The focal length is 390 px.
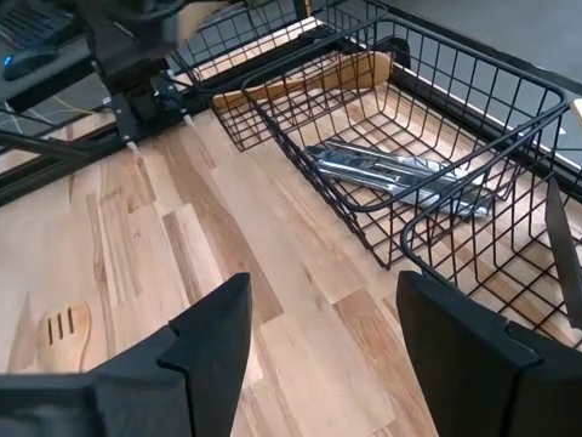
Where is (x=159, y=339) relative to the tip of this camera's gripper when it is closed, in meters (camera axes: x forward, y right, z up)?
(-0.041, -0.034, -0.002)

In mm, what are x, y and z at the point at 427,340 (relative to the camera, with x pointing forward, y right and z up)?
(87, 30, -27)

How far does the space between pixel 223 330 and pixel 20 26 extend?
1323mm

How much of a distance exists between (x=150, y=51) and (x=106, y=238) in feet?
0.916

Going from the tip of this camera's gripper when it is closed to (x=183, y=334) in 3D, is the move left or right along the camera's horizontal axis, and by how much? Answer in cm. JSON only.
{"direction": "left", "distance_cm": 3.0}

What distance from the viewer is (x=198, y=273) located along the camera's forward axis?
46.2cm

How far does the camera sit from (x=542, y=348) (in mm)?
63

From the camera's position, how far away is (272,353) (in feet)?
1.223

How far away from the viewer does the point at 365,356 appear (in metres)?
0.351

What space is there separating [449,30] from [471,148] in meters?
2.323

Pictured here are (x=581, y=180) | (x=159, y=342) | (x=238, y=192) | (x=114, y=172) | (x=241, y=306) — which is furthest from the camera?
(x=114, y=172)

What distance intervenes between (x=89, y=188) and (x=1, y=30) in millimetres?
788

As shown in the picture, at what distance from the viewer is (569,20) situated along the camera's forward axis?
7.178 feet

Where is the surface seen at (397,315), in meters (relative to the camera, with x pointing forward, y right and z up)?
(0.368, 0.100, -0.091)

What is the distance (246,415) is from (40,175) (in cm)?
56.5

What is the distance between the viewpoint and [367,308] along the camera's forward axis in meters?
0.380

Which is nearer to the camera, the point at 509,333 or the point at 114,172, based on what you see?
the point at 509,333

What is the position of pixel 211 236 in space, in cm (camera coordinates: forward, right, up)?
(49.7, -10.1, -2.2)

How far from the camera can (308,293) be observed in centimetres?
40.8

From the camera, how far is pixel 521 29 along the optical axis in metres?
2.233

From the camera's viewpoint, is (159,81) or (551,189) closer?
(551,189)

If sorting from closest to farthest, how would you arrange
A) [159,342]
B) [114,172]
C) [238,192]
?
[159,342] < [238,192] < [114,172]

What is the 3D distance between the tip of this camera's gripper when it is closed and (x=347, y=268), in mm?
312

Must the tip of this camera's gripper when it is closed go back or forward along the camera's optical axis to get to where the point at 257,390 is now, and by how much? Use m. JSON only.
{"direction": "forward", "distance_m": 0.244}

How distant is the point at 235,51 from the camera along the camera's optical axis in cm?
83.2

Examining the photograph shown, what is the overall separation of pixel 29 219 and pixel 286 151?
42.3 cm

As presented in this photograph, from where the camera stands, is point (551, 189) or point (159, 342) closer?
point (159, 342)
